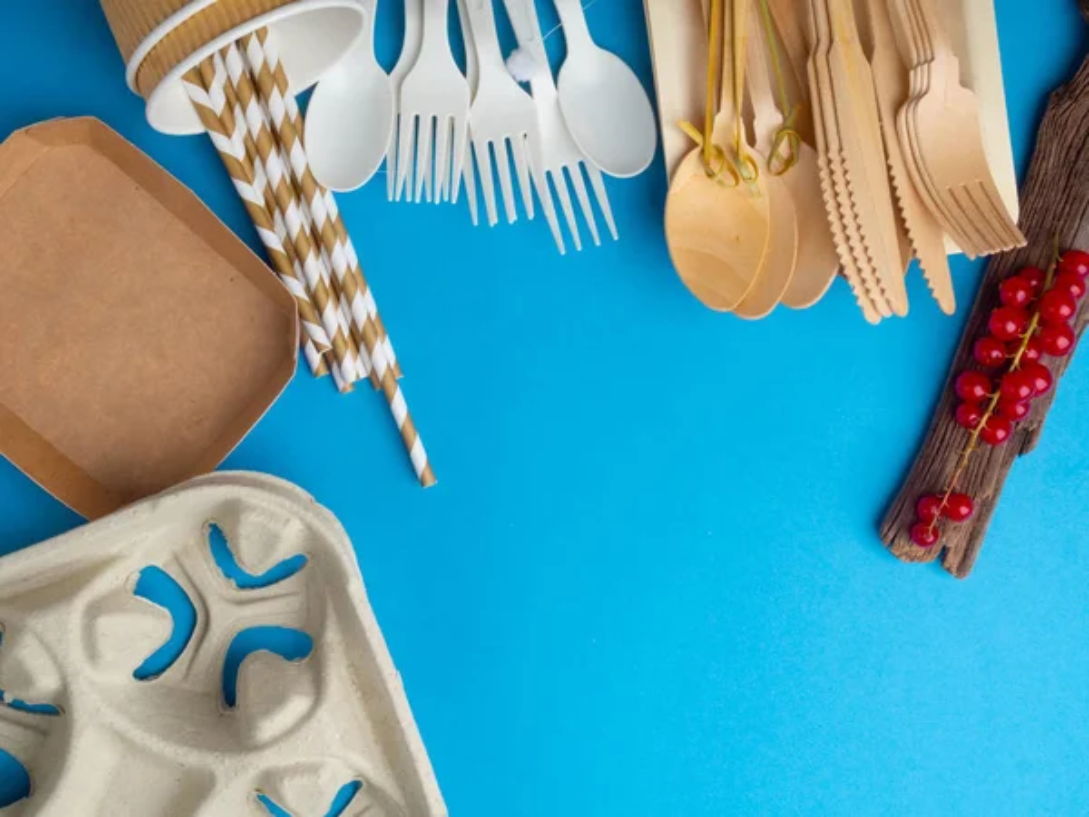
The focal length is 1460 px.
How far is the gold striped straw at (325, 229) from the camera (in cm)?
46.7
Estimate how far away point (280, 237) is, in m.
0.449
